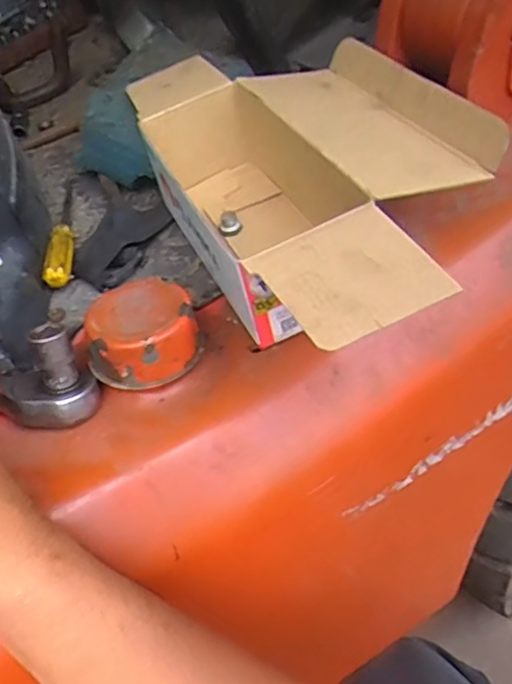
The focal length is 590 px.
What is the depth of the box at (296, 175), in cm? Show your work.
Endpoints: (140, 131), (509, 131)
Actual size: about 22.3 cm
Apparent size = 509 - 140 = 369 px
Depth = focal length * actual size / apparent size = 590 * 22.3 / 369 = 35.7 cm
